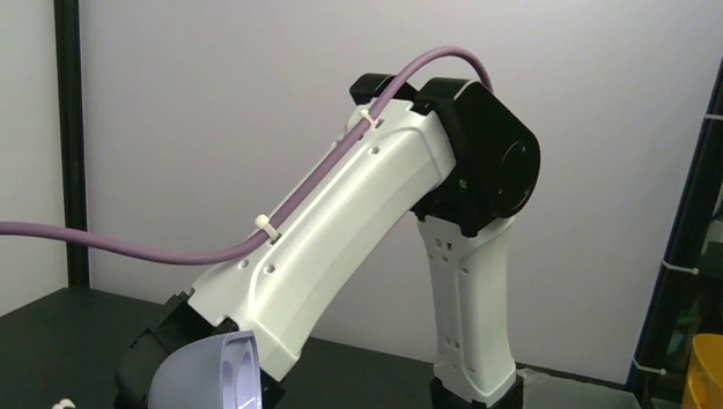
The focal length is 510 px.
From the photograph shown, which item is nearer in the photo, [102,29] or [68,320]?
[68,320]

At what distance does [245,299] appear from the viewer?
0.25 meters

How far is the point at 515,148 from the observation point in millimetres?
351

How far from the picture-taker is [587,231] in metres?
0.78

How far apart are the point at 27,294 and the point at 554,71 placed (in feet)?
3.10

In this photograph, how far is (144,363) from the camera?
250 mm

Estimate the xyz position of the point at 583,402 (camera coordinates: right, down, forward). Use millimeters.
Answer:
(324, 291, 745)

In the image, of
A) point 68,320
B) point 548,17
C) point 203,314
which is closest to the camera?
point 203,314

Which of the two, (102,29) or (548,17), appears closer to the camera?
(548,17)

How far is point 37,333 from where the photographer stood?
735 millimetres

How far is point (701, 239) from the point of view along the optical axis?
72.0cm

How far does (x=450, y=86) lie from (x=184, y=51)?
0.67 metres

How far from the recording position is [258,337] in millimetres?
252

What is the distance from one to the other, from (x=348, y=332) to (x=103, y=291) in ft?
1.67

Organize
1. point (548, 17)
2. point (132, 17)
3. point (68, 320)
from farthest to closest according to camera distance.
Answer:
point (132, 17), point (68, 320), point (548, 17)

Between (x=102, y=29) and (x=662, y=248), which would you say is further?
(x=102, y=29)

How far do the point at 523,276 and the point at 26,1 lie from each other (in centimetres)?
90.9

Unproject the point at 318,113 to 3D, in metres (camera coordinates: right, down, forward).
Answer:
(-0.071, -0.145, 0.817)

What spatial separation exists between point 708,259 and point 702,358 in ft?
0.46

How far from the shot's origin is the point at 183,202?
894mm

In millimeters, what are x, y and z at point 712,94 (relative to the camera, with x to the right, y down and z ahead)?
(459, -144, 707)

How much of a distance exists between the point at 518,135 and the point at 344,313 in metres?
0.59

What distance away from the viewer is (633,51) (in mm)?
717
